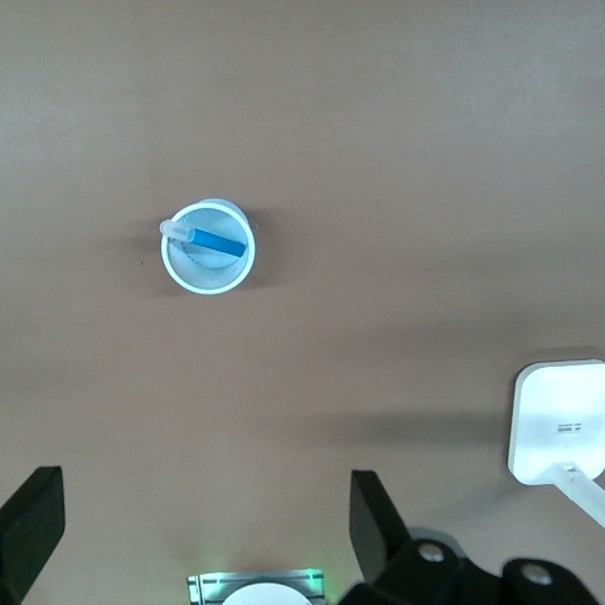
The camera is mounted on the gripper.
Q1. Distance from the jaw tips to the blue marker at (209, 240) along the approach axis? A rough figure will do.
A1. 0.35 m

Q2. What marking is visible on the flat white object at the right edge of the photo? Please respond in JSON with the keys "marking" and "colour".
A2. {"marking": "a small group of short lines", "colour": "dark grey"}

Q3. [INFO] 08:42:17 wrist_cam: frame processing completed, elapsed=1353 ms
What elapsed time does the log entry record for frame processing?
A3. 1353 ms

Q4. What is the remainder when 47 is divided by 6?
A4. The remainder is 5.

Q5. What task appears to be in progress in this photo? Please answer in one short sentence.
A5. The gripper appears to be putting a blue pen-like object into a round container or taking it out.

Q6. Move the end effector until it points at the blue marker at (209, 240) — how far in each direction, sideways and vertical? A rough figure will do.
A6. 0.02 m to the left / 0.09 m up

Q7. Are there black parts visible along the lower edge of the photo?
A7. Yes, black parts are visible along the lower edge.

